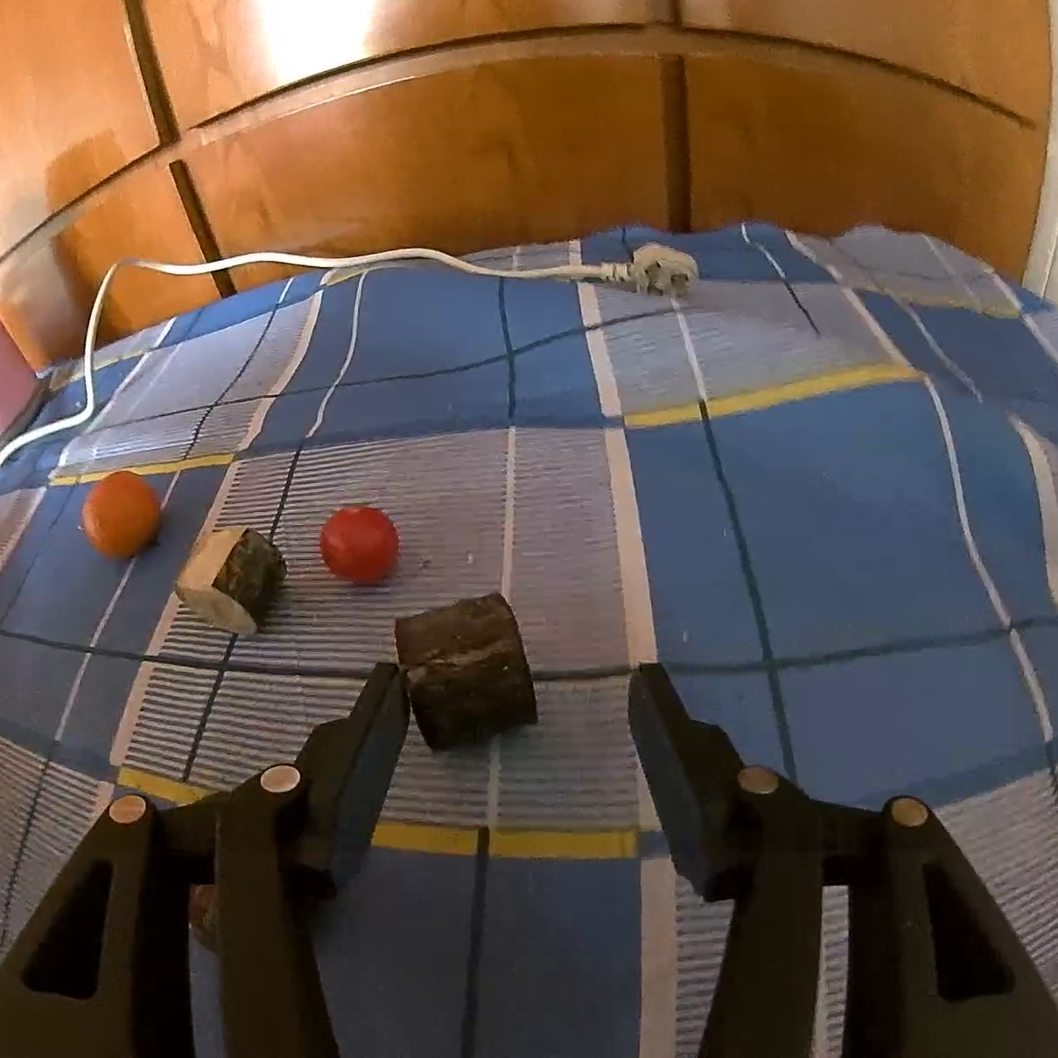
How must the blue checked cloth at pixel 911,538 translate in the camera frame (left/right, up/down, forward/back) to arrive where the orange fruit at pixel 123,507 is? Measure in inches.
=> 11.8 inches left, 0.5 inches up and 1.3 inches forward
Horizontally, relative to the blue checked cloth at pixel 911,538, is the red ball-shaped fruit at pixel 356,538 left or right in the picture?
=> left
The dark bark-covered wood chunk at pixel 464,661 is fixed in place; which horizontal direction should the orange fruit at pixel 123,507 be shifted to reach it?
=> right
